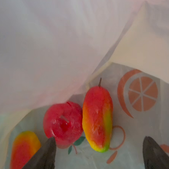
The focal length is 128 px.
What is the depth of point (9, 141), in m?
0.25
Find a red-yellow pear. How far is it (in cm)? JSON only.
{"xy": [97, 118], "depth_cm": 18.0}
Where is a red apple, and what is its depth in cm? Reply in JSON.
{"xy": [63, 124], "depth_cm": 19.5}
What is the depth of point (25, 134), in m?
0.22
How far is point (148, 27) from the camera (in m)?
0.26
